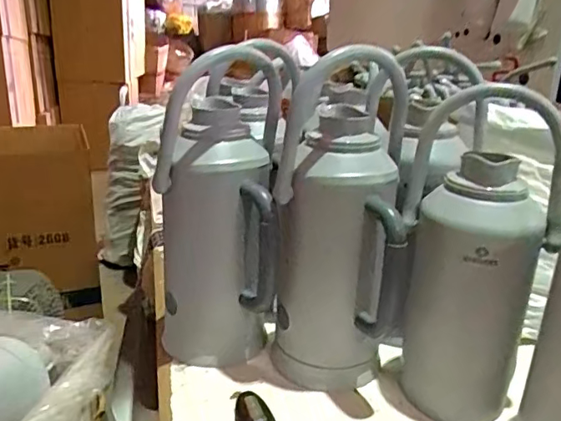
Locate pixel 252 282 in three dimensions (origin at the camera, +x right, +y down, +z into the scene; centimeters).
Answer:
(-4.1, 10.7, 78.8)

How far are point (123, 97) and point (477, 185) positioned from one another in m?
1.753

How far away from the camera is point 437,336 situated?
2.297ft

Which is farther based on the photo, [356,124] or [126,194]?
[126,194]

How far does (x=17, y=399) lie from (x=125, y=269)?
173.1 cm

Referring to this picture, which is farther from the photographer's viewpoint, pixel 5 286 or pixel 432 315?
pixel 5 286

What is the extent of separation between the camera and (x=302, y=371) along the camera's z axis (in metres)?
0.771

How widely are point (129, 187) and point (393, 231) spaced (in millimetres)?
1785

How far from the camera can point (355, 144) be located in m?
0.669

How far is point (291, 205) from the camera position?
0.707 m

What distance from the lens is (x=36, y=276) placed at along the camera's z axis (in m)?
1.441

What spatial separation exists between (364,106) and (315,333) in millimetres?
366

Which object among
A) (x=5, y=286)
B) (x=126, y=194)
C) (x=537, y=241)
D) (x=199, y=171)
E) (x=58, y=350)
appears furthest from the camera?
(x=126, y=194)

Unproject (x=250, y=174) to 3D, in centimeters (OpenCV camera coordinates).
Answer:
(-4.1, -5.0, 74.5)

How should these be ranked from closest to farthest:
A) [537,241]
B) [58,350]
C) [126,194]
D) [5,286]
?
1. [537,241]
2. [58,350]
3. [5,286]
4. [126,194]

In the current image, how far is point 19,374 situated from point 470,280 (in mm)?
713

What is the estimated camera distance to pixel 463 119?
1011 mm

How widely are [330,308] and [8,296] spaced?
37.59 inches

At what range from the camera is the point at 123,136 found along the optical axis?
2206 millimetres

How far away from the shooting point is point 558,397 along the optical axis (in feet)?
2.119

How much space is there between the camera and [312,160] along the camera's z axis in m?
0.673

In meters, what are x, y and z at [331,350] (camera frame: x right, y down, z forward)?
(0.073, 0.199, 0.759)
